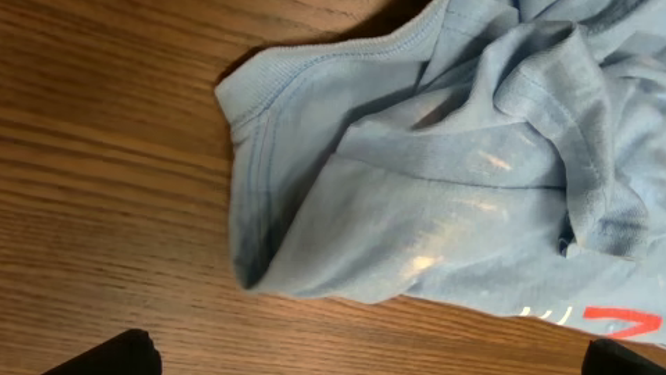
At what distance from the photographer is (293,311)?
0.732 ft

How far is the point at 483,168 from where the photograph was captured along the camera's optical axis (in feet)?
0.605

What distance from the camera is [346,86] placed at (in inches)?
7.42

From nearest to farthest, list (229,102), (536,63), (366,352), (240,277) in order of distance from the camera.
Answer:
(536,63)
(229,102)
(240,277)
(366,352)

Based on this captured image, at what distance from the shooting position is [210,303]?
0.216 metres

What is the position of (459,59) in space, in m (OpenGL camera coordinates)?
(0.053, 0.053, -0.183)

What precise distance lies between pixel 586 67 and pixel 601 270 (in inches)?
4.88

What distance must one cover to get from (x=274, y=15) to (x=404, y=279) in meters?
0.123

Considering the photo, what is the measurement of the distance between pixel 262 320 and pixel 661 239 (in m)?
0.214

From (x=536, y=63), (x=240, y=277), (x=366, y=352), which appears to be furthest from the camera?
(x=366, y=352)

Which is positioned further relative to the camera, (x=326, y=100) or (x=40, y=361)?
(x=40, y=361)

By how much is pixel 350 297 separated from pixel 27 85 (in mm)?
153

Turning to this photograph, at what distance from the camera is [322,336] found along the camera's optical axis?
0.230 m

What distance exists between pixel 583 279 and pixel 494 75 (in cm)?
12.7

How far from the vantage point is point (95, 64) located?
0.177 meters

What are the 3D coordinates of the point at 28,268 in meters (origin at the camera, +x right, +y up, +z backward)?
(-0.127, -0.034, -0.198)

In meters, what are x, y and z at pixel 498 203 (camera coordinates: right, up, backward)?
(0.071, -0.007, -0.189)

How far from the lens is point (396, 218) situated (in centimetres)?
18.5

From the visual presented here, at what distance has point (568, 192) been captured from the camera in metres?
0.184

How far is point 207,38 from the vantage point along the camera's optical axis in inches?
7.07

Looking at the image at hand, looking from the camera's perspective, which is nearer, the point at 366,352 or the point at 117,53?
the point at 117,53

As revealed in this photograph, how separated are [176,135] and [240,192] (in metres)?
0.034
